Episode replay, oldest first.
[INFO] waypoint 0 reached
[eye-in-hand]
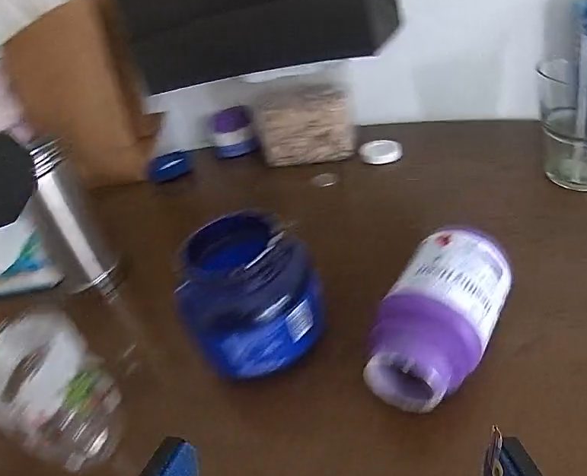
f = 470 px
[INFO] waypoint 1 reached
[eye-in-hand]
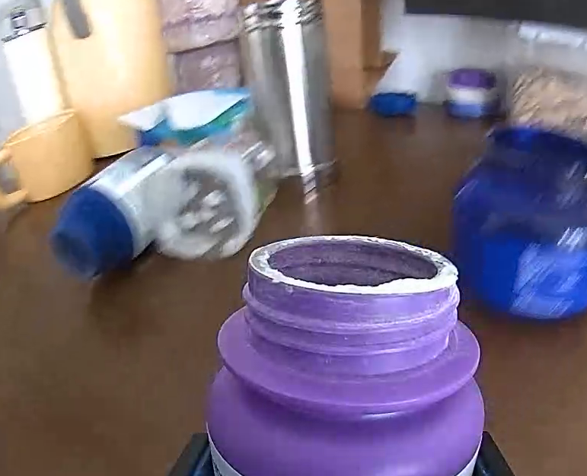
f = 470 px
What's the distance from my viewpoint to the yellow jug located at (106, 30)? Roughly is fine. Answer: Looks like 18 inches.
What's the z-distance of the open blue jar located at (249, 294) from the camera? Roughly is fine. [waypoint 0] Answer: I'd estimate 10 inches.
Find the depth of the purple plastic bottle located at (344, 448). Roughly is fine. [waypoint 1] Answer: Depth: 3 inches.
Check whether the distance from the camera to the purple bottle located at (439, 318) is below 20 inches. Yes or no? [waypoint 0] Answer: Yes.
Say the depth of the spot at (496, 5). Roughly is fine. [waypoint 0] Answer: Somewhere near 17 inches.
